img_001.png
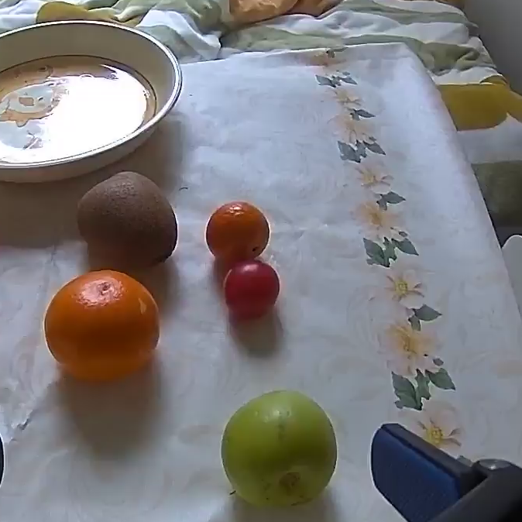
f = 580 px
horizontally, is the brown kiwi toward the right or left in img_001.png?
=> left
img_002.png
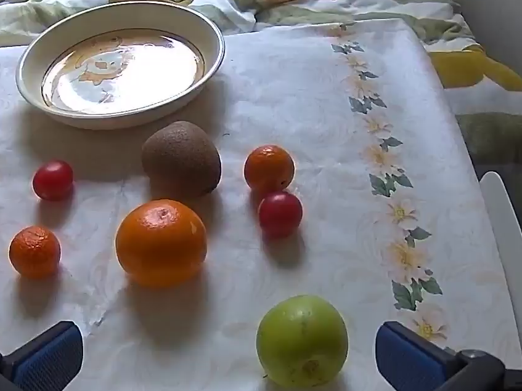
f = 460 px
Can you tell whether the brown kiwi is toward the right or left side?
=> left
